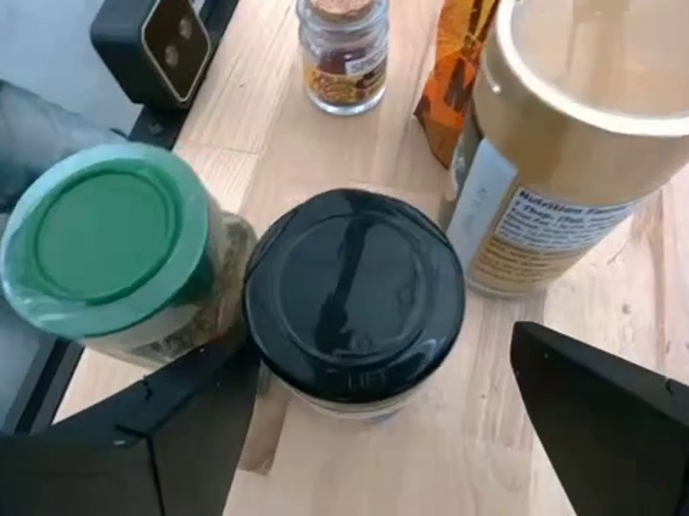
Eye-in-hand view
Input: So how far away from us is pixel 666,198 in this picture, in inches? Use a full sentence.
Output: Relative to the camera, pixel 666,198 sits at a depth of 8.4 in.
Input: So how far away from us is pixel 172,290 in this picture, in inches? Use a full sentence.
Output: Relative to the camera, pixel 172,290 sits at a depth of 3.6 in.
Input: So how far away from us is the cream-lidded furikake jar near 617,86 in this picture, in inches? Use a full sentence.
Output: Relative to the camera, the cream-lidded furikake jar near 617,86 sits at a depth of 4.0 in.
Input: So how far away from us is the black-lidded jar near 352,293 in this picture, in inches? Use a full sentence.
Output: Relative to the camera, the black-lidded jar near 352,293 sits at a depth of 3.5 in.
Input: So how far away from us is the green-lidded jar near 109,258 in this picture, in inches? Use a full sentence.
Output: Relative to the camera, the green-lidded jar near 109,258 sits at a depth of 3.7 in.
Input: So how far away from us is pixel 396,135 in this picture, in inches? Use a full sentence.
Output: Relative to the camera, pixel 396,135 sits at a depth of 9.1 in.
